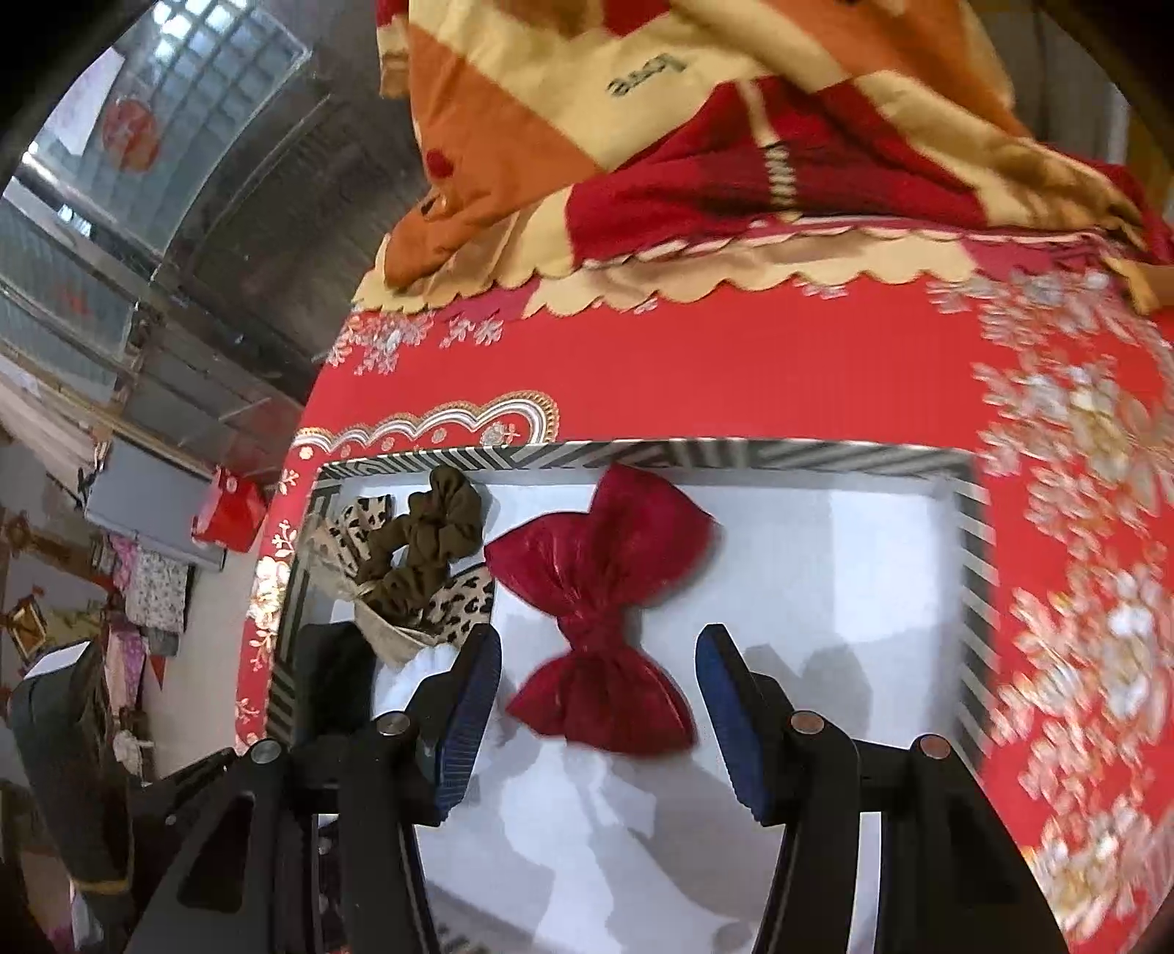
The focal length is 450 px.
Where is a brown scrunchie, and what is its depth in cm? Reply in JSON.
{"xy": [426, 544], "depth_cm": 20.5}
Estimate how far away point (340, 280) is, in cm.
66.4
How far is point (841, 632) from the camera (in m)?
0.14
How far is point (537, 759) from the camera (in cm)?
17.2
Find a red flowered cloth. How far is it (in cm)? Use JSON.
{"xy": [808, 368], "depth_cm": 18.4}
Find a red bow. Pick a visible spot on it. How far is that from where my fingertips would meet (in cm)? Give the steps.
Where the fingertips would meet: pixel (595, 645), depth: about 12.9 cm
Red bow: pixel (602, 610), depth: about 16.3 cm
Ahead = object depth - fingertip depth = 16.3 - 12.9 = 3.4 cm
Right of the fingertips: about 0.3 cm
Down from the fingertips: about -0.4 cm
Distance = sqrt(ahead^2 + right^2 + down^2) = sqrt(3.4^2 + 0.3^2 + (-0.4)^2) = 3.4 cm
